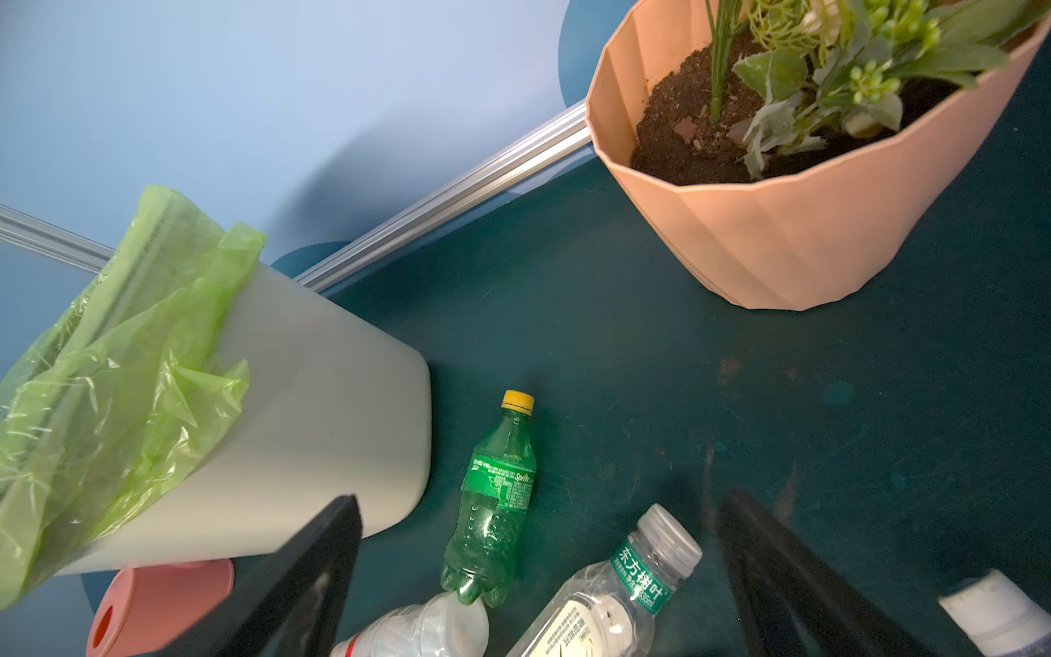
Prompt: Which side of the white cap near (676, 548) is the green Sprite bottle on in the image, left or right?
Response: left

Prompt: In the picture, would the white cap near (676, 548) be moved right or left to get to the yellow cap near (516, 400)?
Response: left

Prompt: Is the green Sprite bottle narrow enough for a 26 millimetres grip?
Response: No

Prompt: If the yellow cap near (516, 400) is the reference, is the white cap near (676, 548) closer to the camera or farther away?
Response: closer

Prompt: Looking from the yellow cap near (516, 400) in the image, is the white cap near (676, 548) up or down?
Response: down

